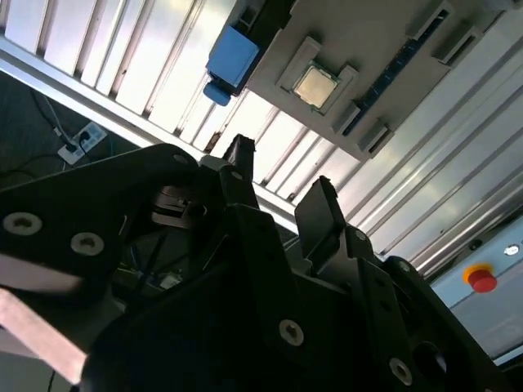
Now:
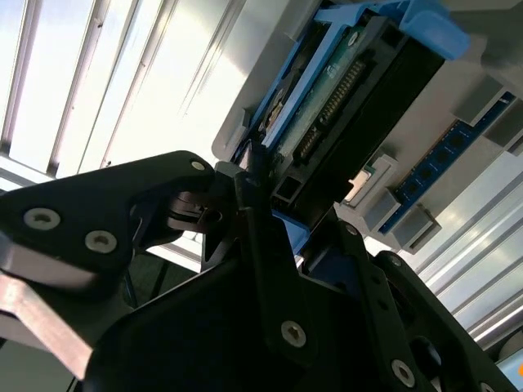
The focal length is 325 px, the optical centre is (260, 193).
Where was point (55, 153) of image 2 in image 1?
[81, 60]
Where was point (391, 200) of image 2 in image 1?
[353, 107]
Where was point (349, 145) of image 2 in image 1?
out of view
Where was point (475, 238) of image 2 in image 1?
[429, 155]
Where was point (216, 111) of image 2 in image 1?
[212, 27]
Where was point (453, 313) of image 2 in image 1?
[412, 228]
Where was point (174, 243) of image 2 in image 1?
hidden
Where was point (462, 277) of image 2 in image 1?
[419, 192]
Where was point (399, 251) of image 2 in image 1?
[364, 164]
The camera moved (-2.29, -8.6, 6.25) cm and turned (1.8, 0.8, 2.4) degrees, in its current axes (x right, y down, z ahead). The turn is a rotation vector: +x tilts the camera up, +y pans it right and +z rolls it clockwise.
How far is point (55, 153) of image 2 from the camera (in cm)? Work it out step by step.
Same point in image 1: (81, 60)
Lens distortion: small
Without the rotation = (81, 60) rotated by (-1.8, -0.8, -2.4) degrees = (72, 78)
Parallax in y = 78 - 153 = -75 px
Pixels from centre = 78 - 193 = -115 px
Depth = (focal length · move down - pixels from centre · move ahead) / parallax = (325 · (-8.6) - (-115) · 6.25) / (-75) = (-2795 - (-718.75)) / (-75) = -2076.25 / (-75) = 27.7 cm
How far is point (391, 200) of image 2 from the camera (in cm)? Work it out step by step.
Same point in image 1: (353, 107)
Lens distortion: small
Without the rotation = (353, 107) rotated by (-1.8, -0.8, -2.4) degrees = (344, 114)
Parallax in y = 114 - 200 = -86 px
Pixels from centre = 114 - 193 = -79 px
Depth = (focal length · move down - pixels from centre · move ahead) / parallax = (325 · (-8.6) - (-79) · 6.25) / (-86) = (-2795 - (-493.75)) / (-86) = -2301.25 / (-86) = 26.8 cm
